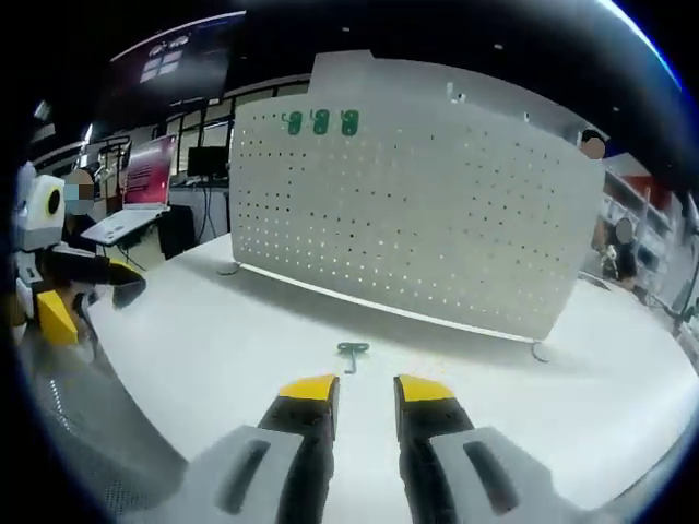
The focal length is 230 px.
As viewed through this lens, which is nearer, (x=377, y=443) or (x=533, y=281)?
(x=377, y=443)

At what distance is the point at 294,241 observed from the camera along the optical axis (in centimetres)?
42.5

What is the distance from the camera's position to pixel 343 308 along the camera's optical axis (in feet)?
1.358

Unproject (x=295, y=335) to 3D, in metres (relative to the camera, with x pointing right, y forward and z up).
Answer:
(-0.104, 0.331, -0.103)

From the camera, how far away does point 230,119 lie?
10.718 feet

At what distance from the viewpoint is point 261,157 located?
1.231 feet

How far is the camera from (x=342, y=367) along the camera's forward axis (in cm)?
29.0

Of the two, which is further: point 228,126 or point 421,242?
point 228,126

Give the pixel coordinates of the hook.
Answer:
[352,353]

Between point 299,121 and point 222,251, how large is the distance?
419 mm

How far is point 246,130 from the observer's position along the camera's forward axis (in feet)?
1.181

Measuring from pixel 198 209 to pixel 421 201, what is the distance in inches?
98.89

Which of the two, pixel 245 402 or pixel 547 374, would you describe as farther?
pixel 547 374

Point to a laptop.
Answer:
[133,186]

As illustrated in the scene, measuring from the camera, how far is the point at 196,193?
189.1 centimetres

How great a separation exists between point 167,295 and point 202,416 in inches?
11.75

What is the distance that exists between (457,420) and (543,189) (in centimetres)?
36.3

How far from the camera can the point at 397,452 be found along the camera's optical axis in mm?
183

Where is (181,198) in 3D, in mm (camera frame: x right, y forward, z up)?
(-2067, 1933, 798)
